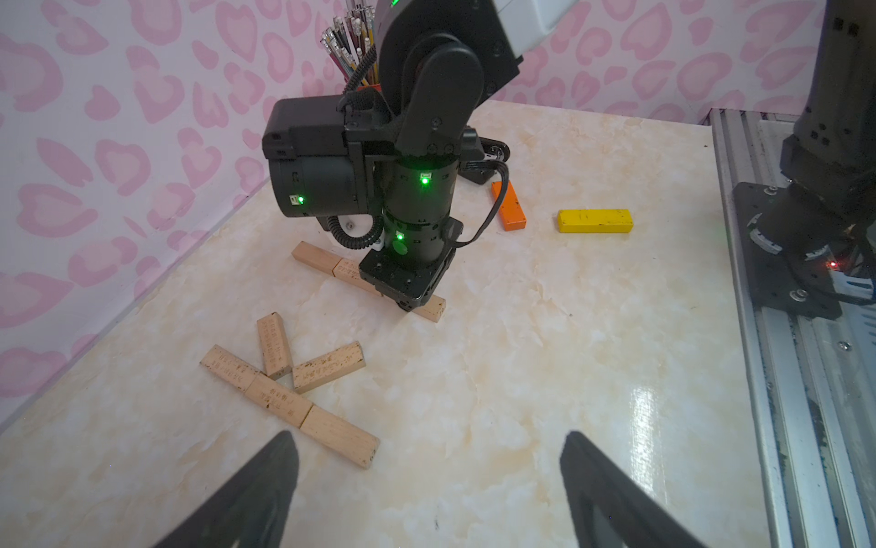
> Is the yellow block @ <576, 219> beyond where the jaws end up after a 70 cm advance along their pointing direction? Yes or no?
No
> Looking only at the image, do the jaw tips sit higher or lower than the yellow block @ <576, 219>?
Lower
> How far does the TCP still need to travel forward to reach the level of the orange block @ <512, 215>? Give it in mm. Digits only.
352
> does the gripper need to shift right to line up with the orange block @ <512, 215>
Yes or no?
Yes
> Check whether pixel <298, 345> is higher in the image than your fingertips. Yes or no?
Yes
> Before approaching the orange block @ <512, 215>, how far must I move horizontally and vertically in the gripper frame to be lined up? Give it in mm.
right 117; down 40
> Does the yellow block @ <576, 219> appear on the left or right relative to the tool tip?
right
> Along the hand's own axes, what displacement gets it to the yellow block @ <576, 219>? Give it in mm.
right 197; down 39; forward 333
